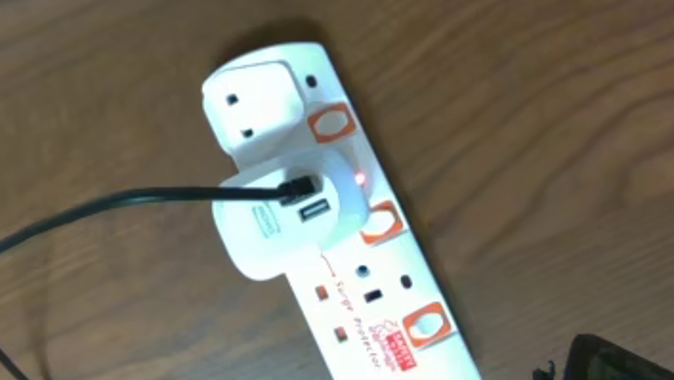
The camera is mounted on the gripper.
Operator: camera to the surface at [531, 111] distance pls
1. 16 cm
2. 34 cm
Robot: 2.
Operator: Give me the depth of the surface at [592, 289].
1. 52 cm
2. 21 cm
3. 33 cm
4. 14 cm
Robot: 3.
Operator: the depth at the surface at [346, 41]?
1. 69 cm
2. 284 cm
3. 140 cm
4. 34 cm
Robot: 4.
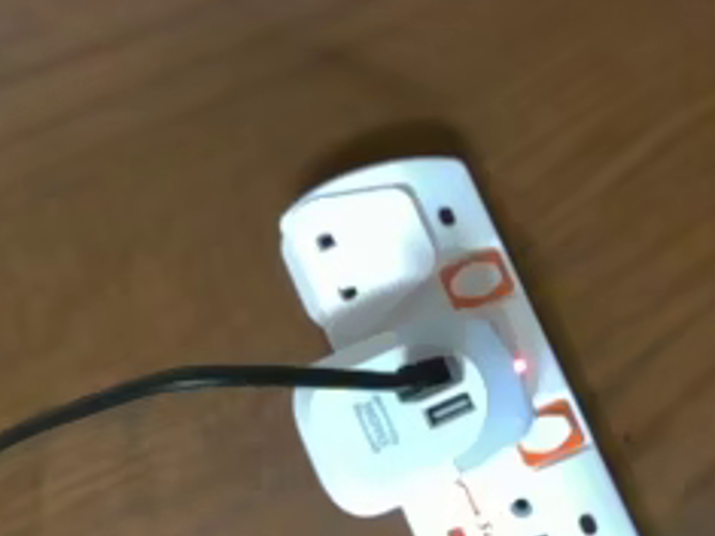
Operator: camera to the surface at [50, 306] distance pls
1. 38 cm
2. 82 cm
3. 18 cm
4. 8 cm
Robot: 1.
Operator: Give me the depth of the surface at [211, 41].
1. 22 cm
2. 38 cm
Robot: 2.
Operator: the depth at the surface at [44, 1]?
1. 21 cm
2. 40 cm
3. 11 cm
4. 75 cm
Robot: 2.
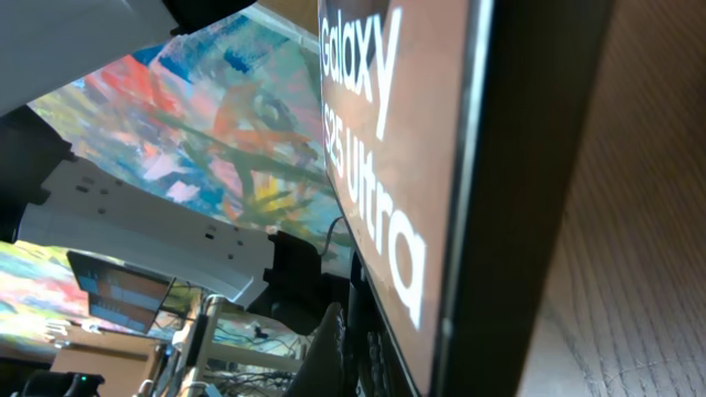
Operator: camera to the surface at [151, 313] distance pls
1. 95 cm
2. 205 cm
Robot: 2.
Operator: Give me the depth of the surface at [629, 154].
1. 13 cm
2. 25 cm
3. 7 cm
4. 4 cm
Robot: 2.
Operator: the depth at the surface at [266, 236]?
1. 24 cm
2. 36 cm
Robot: 2.
